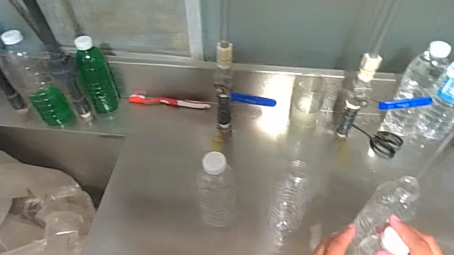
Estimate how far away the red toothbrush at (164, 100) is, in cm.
76.1
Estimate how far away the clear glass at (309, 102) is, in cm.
70.0
